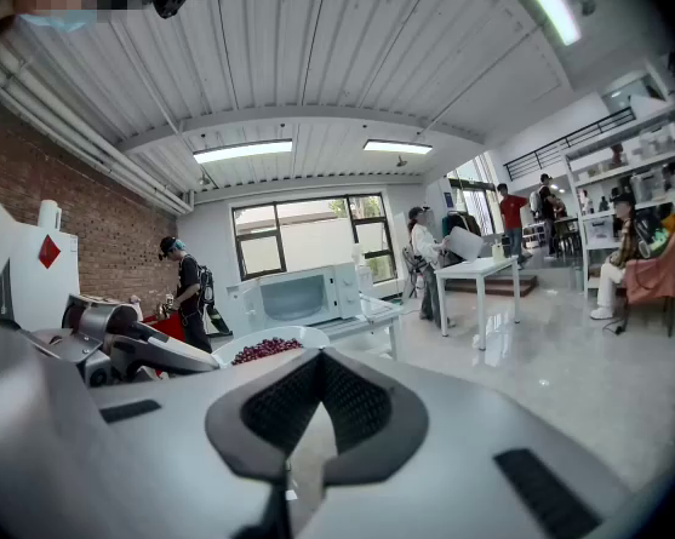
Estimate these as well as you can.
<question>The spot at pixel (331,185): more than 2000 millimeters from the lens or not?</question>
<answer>yep</answer>
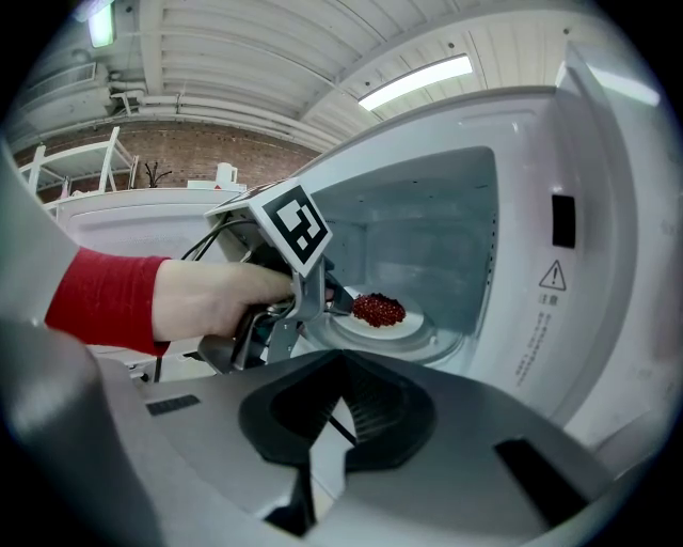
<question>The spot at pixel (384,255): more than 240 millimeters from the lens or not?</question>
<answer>yep</answer>
